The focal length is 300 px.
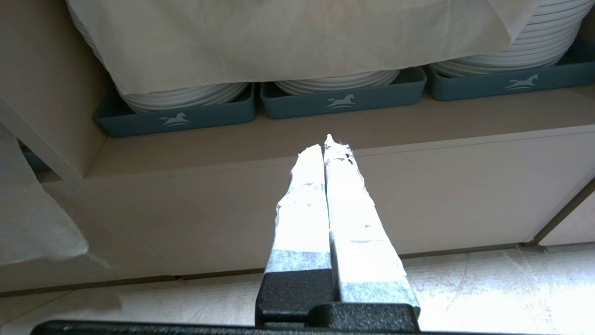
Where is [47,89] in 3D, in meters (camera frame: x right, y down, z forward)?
(-0.332, -0.105, 0.386)

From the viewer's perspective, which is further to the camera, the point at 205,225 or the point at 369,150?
the point at 205,225

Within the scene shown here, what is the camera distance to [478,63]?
16.94 inches

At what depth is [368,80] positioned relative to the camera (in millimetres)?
441

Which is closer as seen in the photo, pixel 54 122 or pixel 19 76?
pixel 19 76

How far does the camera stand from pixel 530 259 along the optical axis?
2.215 ft

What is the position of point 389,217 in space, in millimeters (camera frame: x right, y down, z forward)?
(166, 90, 551)

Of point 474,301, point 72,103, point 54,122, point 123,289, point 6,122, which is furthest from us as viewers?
point 123,289

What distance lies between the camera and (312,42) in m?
0.382

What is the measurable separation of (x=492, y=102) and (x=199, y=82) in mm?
442

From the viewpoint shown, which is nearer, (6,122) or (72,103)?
(6,122)

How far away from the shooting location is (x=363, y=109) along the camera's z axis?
0.466 metres

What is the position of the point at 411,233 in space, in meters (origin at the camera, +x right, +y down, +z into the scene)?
(0.226, 0.130, 0.603)

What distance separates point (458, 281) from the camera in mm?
659

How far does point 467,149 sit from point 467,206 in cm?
16.4

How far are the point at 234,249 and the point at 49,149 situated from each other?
0.345 metres

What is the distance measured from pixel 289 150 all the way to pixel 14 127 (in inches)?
13.45

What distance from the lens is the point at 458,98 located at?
462 mm

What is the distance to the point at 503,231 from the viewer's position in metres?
0.628

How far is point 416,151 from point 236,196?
0.280 m

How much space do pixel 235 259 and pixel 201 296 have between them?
5.78 inches

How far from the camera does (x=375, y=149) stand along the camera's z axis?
418mm

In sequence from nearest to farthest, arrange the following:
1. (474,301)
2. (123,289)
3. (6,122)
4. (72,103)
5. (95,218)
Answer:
(6,122), (72,103), (95,218), (474,301), (123,289)
